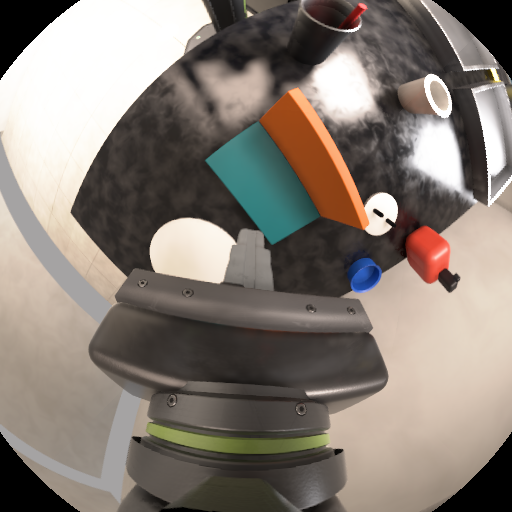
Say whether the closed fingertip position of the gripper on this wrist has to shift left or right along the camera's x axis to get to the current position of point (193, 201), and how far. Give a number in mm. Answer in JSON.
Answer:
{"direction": "left", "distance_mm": 129}

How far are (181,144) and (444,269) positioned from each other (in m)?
0.676

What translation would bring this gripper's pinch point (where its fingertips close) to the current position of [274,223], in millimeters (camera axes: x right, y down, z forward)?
(42, -51, 206)

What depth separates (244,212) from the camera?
389mm

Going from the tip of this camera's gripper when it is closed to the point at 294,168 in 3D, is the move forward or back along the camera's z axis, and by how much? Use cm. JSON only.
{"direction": "forward", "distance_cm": 13.9}

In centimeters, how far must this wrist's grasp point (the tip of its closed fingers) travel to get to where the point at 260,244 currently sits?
2.7

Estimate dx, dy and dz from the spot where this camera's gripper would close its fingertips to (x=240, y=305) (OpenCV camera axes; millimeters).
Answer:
(-1, 33, -94)

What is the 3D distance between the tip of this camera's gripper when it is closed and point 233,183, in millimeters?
206

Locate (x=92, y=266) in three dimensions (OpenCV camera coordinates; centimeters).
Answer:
(-196.4, 12.6, 164.3)

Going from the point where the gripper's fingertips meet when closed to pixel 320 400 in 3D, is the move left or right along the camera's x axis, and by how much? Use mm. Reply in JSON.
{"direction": "right", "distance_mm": 25}

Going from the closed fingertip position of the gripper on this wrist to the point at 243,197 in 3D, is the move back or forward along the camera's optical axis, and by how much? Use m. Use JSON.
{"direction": "forward", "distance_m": 0.178}

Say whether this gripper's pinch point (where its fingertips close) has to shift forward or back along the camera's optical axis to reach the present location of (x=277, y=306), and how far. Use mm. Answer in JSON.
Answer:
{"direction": "back", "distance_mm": 91}

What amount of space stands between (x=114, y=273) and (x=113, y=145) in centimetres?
193.7

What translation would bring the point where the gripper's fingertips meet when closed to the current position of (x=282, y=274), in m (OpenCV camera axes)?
(0.073, 0.062, 0.315)

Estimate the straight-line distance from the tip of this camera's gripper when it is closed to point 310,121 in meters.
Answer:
0.161

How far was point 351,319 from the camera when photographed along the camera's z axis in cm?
7.1

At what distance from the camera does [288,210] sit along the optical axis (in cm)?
35.4

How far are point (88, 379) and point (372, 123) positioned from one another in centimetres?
388.1

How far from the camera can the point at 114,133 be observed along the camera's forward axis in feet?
0.895

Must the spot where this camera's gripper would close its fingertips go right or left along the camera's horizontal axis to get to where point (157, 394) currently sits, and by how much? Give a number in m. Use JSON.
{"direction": "left", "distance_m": 0.023}
